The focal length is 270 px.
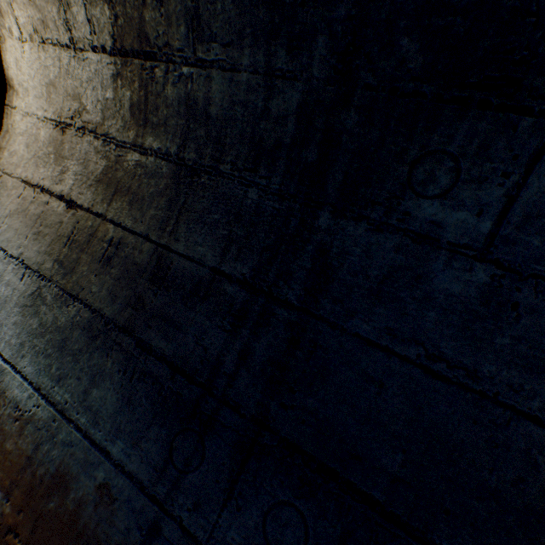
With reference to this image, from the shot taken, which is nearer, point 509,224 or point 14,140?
point 509,224

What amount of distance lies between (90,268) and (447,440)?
4.29 ft

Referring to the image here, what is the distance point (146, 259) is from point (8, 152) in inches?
46.8

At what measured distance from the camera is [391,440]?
0.68 metres

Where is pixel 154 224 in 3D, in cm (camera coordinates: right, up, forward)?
(-46, 19, 106)

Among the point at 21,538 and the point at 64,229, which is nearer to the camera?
the point at 21,538

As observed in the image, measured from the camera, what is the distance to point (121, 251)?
1083 millimetres

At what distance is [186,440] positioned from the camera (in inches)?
31.8

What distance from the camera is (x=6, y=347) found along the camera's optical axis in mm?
1090

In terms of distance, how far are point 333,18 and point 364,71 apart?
14 cm

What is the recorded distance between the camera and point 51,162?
52.2 inches

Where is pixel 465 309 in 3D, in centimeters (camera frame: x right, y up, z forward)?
(49, -9, 69)

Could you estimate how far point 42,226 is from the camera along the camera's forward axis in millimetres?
1253

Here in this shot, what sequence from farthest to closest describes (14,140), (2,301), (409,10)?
(14,140), (2,301), (409,10)

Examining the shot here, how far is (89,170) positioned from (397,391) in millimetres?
1471

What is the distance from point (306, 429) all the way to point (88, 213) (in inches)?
47.9

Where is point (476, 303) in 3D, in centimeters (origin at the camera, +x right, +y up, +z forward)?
(51, -8, 68)

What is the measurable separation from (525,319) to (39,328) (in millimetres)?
1587

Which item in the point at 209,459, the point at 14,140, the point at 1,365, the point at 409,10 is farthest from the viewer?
the point at 14,140

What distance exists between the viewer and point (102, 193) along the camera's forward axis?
1178mm

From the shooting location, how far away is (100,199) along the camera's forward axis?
118cm

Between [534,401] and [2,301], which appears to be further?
[2,301]

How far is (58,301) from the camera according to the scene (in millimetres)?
1097
